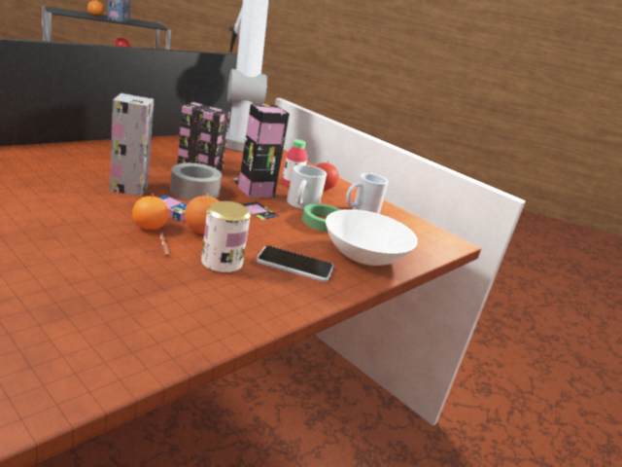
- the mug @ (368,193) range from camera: 1264 mm
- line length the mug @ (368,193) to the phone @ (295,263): 348 mm
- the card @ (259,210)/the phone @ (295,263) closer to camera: the phone
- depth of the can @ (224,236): 896 mm
